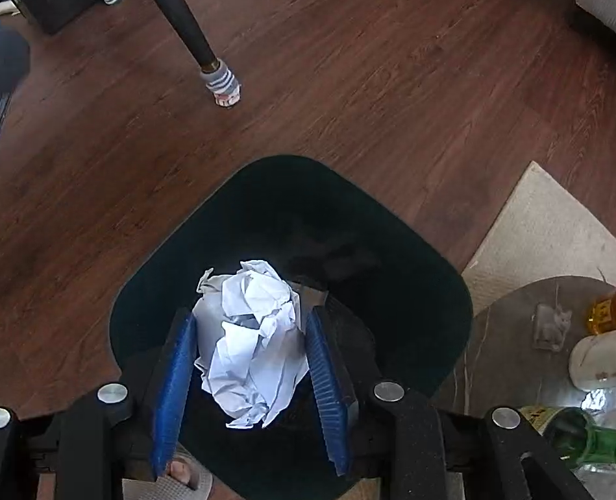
Is pixel <234, 112> more in the foreground than pixel <122, 410>?
no
Does pixel <457, 380> appear closer to the camera than pixel <50, 58> in this picture?
yes
Find the real distance, not the image one, between pixel <122, 410> and pixel <457, 380>. Give it in centimeters.
roughly 39.8 cm
Need depth of pixel <47, 17> from the camera. Give it in centimeters.
roughly 72.0 cm
From this vantage point, how far off is pixel <516, 214> (centimeters)?
roughly 60.0 cm
